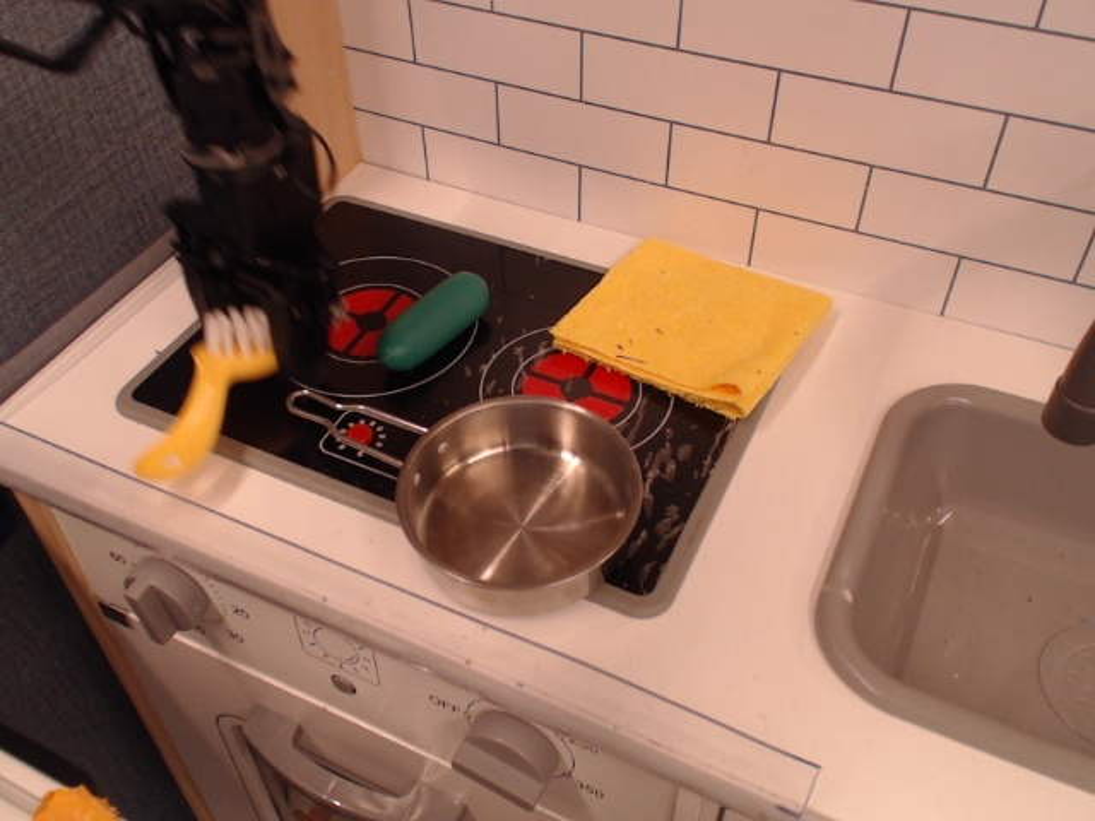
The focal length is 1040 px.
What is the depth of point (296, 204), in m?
0.460
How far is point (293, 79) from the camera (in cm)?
44.2
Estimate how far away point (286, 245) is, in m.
0.454
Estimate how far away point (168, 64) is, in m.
0.415
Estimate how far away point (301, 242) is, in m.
0.456
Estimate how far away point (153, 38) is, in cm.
40.0
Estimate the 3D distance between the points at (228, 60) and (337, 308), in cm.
10.9
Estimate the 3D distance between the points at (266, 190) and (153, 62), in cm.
6.5
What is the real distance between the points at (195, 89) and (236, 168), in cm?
3.3
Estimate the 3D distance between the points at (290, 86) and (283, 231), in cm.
6.2
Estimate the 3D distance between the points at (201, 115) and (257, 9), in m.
0.049
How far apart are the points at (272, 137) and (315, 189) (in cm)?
3.8
